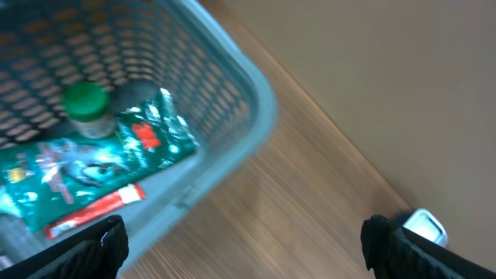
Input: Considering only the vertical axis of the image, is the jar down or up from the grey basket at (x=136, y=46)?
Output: Down.
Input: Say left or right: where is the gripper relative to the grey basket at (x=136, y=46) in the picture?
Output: Right.
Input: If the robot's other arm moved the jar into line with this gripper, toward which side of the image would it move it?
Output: Right.
